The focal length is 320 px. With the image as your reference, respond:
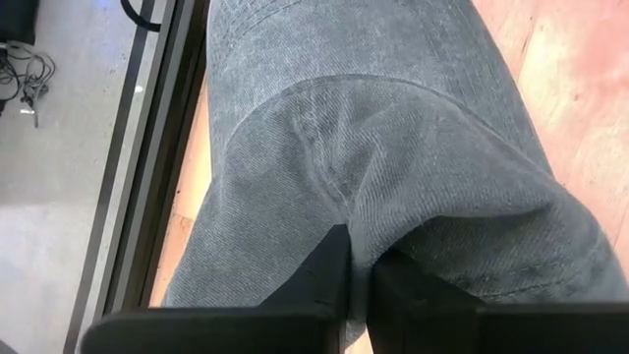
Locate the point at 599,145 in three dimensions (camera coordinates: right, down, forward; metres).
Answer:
(0.105, -0.013, 0.117)

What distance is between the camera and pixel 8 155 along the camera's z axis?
1563mm

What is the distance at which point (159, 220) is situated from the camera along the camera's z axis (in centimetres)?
17.6

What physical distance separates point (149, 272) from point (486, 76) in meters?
0.192

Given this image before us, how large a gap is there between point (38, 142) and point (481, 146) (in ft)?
6.425

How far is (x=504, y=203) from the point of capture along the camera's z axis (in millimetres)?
85

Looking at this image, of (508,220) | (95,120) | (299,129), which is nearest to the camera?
(508,220)

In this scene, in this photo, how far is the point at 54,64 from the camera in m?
1.476

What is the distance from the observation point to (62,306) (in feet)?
4.513

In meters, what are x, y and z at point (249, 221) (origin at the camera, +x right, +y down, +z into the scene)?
(-0.022, 0.013, 0.102)

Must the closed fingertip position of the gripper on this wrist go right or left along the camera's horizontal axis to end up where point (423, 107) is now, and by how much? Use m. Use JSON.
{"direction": "right", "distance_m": 0.024}

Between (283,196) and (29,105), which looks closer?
(283,196)

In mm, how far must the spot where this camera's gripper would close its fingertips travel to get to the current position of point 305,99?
49

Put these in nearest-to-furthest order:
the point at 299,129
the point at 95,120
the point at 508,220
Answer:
the point at 508,220 → the point at 299,129 → the point at 95,120

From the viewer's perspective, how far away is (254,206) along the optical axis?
10.3cm

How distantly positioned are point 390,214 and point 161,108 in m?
0.139

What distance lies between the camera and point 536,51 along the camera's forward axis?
125mm

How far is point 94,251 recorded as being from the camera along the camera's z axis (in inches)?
52.43

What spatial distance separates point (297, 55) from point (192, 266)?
8.4 cm

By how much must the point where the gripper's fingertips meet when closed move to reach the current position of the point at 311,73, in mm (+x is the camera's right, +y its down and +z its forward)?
(-12, -58, 5)

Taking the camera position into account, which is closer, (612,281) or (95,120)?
(612,281)

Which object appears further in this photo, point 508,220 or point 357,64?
point 357,64

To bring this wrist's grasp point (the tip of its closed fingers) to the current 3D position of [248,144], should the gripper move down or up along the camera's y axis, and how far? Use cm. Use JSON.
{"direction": "up", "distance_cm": 3.2}

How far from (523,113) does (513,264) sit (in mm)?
61

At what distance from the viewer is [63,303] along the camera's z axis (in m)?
1.374

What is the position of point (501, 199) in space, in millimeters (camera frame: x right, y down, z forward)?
(49, 5, 85)

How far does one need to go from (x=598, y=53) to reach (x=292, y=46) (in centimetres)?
11.5
